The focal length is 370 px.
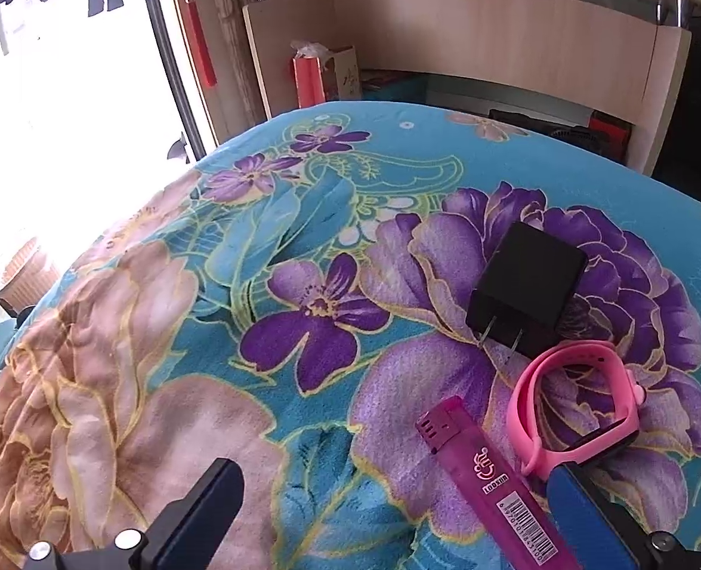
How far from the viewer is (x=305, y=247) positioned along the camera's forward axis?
19.9 centimetres

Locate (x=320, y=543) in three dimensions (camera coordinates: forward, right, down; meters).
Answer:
(0.098, -0.012, 0.083)

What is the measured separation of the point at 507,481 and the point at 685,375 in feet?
0.373

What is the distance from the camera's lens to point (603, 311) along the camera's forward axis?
0.151 metres

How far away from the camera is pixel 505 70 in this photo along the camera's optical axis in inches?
42.38

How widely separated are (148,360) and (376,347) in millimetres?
112

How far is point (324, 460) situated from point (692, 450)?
0.159 meters

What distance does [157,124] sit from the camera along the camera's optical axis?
1.321 metres

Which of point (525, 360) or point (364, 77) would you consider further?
point (364, 77)

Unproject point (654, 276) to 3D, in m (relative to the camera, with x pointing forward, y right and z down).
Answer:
(0.159, 0.173, -0.014)

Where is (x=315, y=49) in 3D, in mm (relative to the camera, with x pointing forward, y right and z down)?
(1054, -140, -803)

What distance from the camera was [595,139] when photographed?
723 mm

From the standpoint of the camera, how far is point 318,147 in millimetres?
296

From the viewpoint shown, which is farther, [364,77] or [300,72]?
[364,77]

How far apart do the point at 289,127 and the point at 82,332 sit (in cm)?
26.2

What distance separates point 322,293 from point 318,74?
3.781 ft

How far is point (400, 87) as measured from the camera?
52.13 inches

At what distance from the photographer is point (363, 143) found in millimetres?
291

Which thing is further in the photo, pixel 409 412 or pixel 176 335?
pixel 176 335

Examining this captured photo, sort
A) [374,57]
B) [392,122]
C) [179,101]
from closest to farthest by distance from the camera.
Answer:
[392,122]
[179,101]
[374,57]

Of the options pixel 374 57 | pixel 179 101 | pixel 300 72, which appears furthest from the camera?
pixel 374 57

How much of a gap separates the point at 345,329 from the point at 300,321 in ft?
0.069

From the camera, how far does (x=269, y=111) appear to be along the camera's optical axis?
1.229 m
